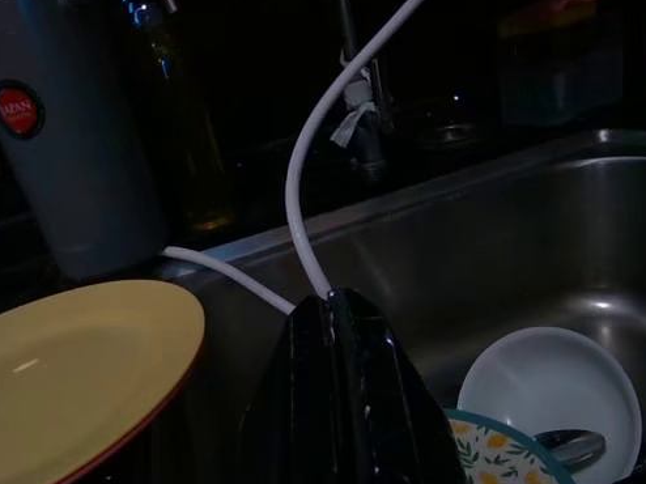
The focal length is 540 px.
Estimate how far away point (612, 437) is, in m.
0.440
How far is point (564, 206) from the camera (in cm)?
60.2
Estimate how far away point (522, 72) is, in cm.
62.9
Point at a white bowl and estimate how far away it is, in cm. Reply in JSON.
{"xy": [542, 380], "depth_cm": 51.1}
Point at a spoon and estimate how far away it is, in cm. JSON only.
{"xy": [577, 449], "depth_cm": 45.1}
